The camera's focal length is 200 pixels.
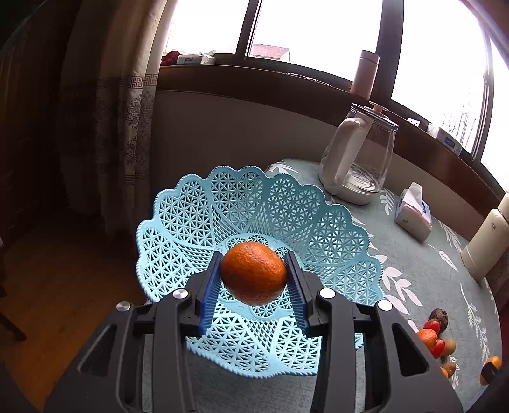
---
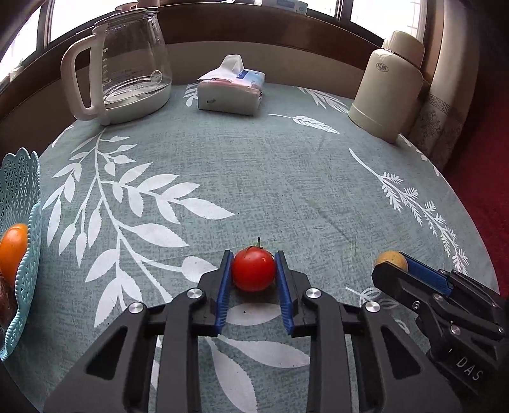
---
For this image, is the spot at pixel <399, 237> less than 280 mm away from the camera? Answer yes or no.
yes
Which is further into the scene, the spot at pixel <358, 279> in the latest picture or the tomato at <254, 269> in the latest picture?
the spot at pixel <358, 279> in the latest picture
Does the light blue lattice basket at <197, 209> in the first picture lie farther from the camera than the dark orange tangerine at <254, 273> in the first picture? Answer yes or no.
yes
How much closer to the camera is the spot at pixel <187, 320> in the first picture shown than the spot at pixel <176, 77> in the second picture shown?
324 mm
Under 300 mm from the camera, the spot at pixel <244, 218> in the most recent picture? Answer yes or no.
yes
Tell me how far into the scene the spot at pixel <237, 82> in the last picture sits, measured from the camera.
about 240 mm
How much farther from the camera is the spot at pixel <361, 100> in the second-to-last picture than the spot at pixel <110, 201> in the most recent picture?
304 mm
